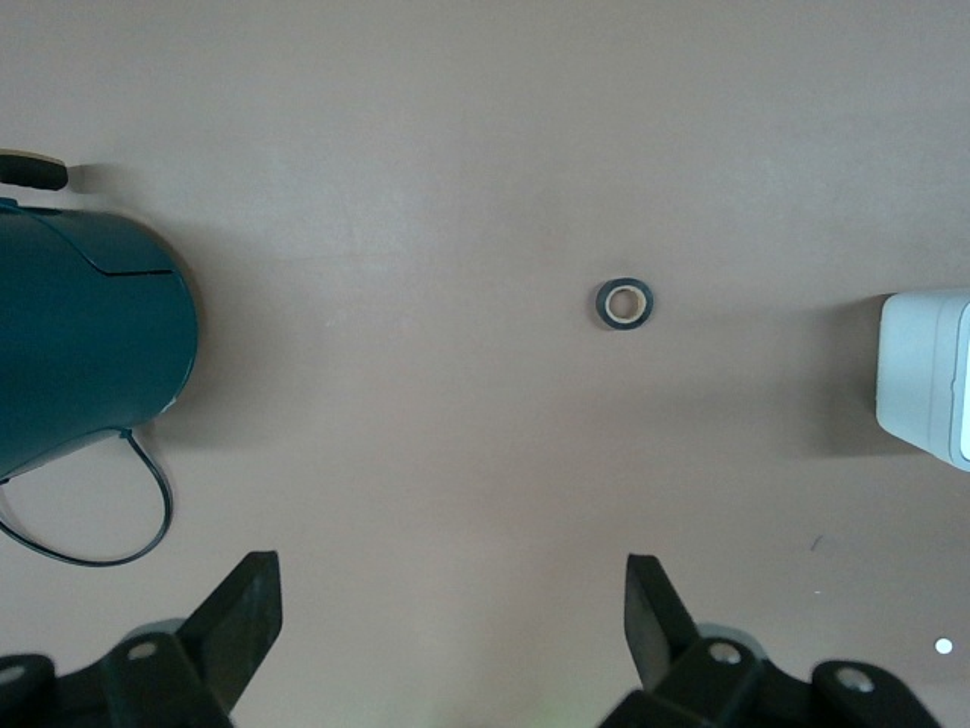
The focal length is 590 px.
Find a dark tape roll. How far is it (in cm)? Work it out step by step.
Pixel: (614, 287)
Edge pixels: (596, 304), (652, 304)
Size in pixels = 652 - 596 = 56 px
Physical size ≈ 5.6 cm
Distance from the camera = focal length · physical size / size in pixels = 590 · 5.6 / 56 = 59.0 cm
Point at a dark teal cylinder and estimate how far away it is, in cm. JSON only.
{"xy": [99, 326], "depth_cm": 47.7}
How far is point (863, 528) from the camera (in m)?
0.624
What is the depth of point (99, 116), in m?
0.587
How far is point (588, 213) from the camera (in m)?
0.579
